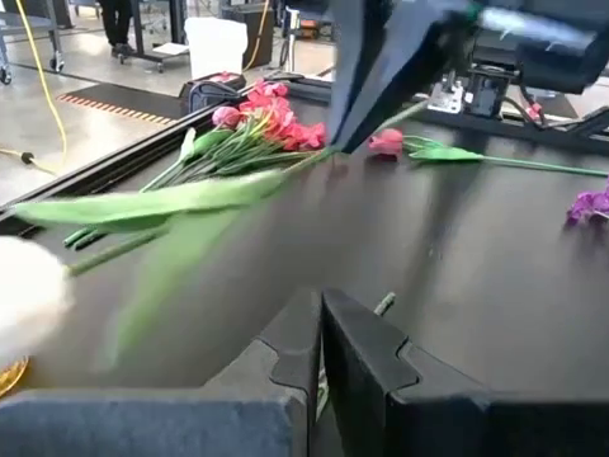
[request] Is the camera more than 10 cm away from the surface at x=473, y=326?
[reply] yes
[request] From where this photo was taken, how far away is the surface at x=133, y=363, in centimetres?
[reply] 23.8 cm
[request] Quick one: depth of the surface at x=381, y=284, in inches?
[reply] 12.6 in
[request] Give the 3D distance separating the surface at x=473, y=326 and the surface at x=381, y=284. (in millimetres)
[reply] 70 mm
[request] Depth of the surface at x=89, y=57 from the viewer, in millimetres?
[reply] 4195 mm
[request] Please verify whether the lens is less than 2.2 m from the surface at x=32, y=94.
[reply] no
